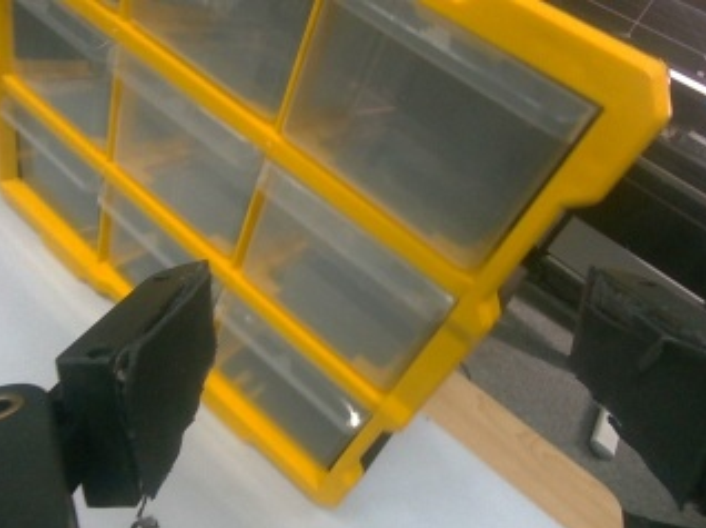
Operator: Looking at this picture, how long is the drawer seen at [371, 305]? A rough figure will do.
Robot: 11cm
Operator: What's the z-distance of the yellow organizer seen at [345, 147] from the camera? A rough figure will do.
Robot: 22cm
